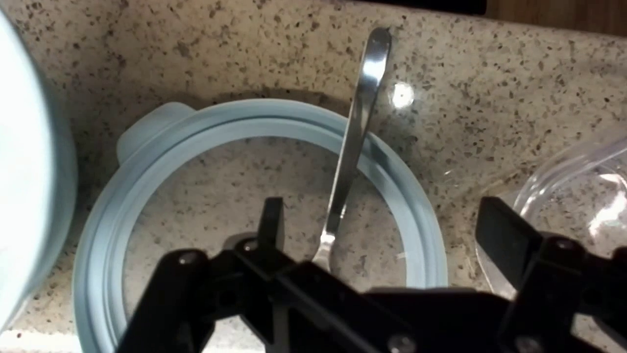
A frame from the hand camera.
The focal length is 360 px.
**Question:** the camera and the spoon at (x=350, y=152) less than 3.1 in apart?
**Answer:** no

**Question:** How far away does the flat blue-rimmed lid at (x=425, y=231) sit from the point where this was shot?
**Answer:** about 7.5 in

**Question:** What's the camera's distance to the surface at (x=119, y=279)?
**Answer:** about 7.4 in

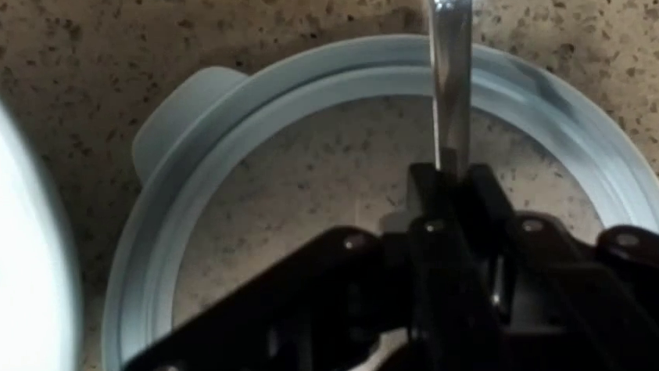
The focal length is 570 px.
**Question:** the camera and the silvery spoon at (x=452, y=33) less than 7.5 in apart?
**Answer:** yes

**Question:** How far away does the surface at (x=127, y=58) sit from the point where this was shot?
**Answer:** about 7.5 in

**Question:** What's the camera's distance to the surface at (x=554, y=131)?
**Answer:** about 7.4 in

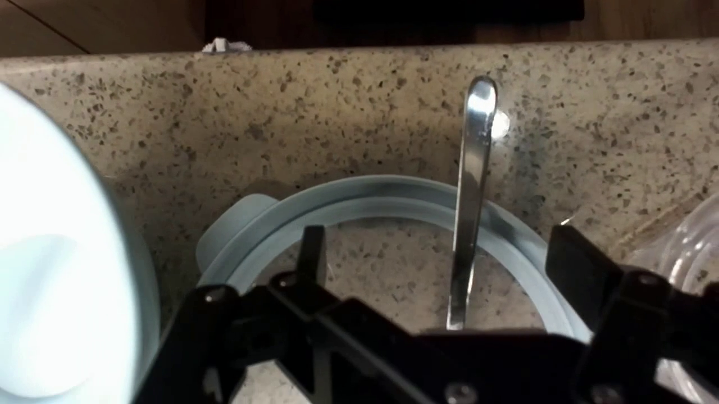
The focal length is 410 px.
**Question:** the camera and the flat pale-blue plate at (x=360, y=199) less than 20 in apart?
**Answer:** yes

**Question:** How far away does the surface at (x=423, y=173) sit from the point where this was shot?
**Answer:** about 7.7 in

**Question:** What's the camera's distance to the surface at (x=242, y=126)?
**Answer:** about 7.9 in

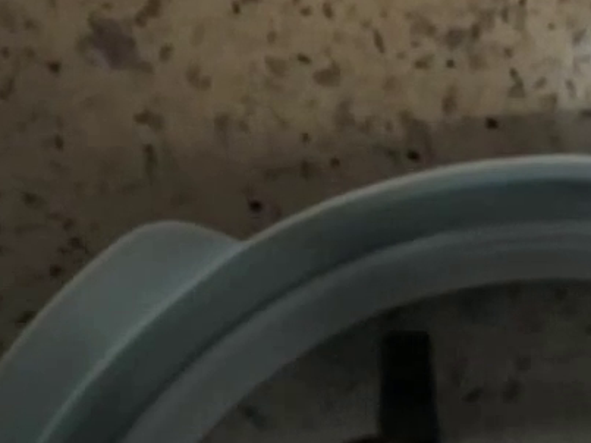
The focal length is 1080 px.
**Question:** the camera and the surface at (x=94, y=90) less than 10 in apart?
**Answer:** yes

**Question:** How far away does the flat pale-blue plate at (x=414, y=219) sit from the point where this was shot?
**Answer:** about 6.4 in

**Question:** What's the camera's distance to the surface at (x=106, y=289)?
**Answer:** about 6.2 in

